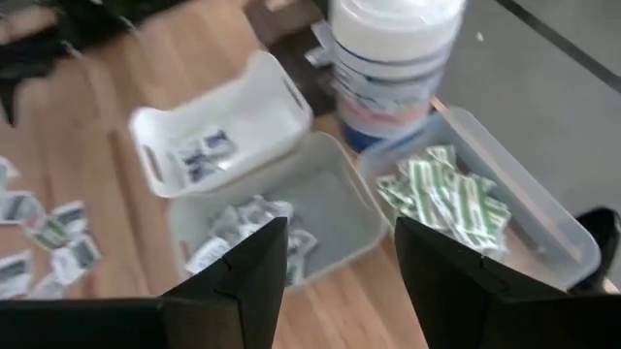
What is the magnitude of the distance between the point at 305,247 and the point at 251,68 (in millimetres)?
243

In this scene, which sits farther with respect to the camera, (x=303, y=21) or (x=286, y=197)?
(x=303, y=21)

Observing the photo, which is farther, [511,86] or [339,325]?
[511,86]

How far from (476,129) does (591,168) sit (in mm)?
1281

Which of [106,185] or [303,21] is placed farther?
[303,21]

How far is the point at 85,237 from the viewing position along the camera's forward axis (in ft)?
1.315

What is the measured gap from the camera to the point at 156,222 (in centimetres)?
40.5

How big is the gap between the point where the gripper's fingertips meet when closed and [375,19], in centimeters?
18.2

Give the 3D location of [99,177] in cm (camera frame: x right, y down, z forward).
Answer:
(-30.9, 0.5, 44.3)

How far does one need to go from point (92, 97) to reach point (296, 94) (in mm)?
371

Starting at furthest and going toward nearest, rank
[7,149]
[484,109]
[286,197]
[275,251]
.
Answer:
1. [484,109]
2. [7,149]
3. [286,197]
4. [275,251]

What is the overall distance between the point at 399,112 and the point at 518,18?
5.867 feet

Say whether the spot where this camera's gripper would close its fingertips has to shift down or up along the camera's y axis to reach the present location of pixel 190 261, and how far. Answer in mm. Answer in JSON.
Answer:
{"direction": "down", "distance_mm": 71}

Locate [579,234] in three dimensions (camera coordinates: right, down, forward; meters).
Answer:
(0.233, 0.053, 0.275)

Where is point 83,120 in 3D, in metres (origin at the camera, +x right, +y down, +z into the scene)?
(-0.369, -0.085, 0.493)

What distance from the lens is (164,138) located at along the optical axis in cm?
42.7

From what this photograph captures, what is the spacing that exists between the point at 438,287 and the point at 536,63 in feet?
5.954

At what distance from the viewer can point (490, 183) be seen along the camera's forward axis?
0.338 metres

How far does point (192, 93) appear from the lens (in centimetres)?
49.5

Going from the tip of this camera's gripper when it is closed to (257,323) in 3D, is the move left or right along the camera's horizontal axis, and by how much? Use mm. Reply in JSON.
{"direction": "left", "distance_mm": 24}

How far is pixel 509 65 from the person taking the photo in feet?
4.870

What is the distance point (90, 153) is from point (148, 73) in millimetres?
162

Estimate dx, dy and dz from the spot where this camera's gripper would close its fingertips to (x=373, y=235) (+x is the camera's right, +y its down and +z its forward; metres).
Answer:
(0.052, 0.049, 0.239)

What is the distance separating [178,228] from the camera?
32.5 cm

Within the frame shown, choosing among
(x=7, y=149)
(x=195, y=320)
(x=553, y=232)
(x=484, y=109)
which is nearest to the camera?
(x=195, y=320)

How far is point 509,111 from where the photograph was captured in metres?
1.372

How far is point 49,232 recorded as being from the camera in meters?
0.409
